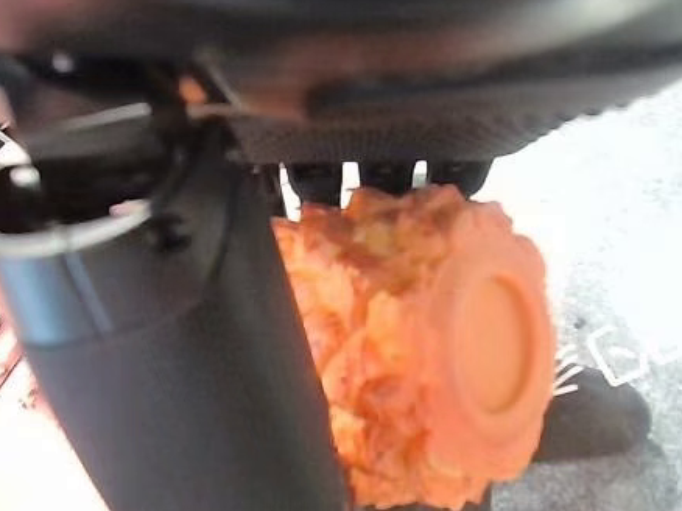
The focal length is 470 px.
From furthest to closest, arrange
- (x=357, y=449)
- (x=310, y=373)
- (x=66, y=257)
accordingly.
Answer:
(x=357, y=449) → (x=310, y=373) → (x=66, y=257)

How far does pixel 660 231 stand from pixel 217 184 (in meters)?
0.65

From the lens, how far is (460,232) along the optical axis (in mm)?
105

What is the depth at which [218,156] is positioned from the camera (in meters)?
0.06

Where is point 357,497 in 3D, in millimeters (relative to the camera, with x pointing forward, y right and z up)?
(93, 3, -50)

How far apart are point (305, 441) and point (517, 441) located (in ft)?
0.21

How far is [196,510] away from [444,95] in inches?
2.34

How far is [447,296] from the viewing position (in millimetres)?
99

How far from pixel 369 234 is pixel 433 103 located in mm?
52

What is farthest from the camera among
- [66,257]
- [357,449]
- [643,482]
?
[643,482]

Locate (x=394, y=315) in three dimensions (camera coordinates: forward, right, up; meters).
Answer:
(0.096, 0.011, -0.012)

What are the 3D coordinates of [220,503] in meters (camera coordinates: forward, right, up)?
(0.059, -0.016, -0.032)

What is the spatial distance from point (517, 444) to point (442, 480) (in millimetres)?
21

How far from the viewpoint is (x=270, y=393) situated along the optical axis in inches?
2.33

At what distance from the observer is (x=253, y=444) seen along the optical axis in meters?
0.06

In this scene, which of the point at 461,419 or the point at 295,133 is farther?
the point at 461,419

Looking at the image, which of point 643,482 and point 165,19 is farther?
point 643,482

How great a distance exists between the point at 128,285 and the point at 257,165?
0.130 feet

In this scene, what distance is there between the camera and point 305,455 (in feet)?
0.22

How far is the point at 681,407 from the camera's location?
437 mm

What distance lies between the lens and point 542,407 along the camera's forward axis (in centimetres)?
11.2

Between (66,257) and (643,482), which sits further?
(643,482)

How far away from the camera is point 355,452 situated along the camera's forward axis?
0.305 ft
